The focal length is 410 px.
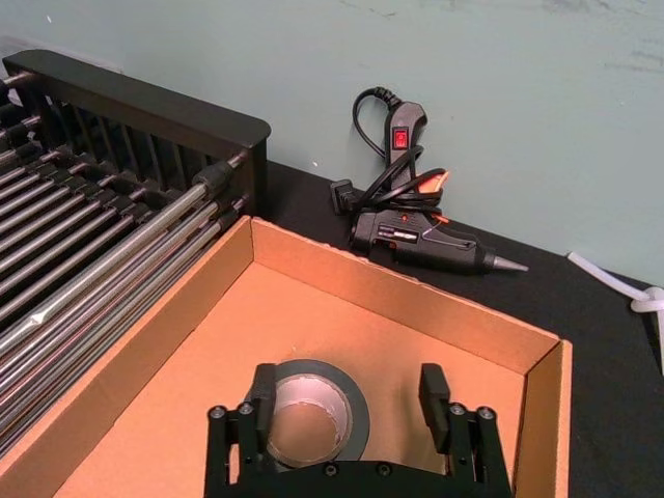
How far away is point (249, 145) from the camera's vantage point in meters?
0.235

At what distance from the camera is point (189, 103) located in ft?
0.870

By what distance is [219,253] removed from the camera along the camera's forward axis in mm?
240

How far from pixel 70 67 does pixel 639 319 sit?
43.8 cm

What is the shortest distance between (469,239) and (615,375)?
0.395 ft

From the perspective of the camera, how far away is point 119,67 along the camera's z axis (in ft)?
1.299

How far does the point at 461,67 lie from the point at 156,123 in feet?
0.652

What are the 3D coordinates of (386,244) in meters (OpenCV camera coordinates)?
(0.038, -0.008, 0.302)

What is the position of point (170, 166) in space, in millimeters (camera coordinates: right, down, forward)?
(-119, -65, 296)

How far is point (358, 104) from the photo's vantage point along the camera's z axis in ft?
0.993

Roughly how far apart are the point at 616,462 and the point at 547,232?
0.526ft

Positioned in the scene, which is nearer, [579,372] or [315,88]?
[579,372]

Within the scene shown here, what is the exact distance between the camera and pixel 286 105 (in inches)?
13.29

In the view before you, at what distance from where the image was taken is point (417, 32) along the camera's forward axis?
259 millimetres

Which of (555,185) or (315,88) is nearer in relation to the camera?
(555,185)

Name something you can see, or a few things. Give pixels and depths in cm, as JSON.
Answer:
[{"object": "silver tape", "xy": [312, 420], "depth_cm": 21.2}]

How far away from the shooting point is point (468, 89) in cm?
26.7
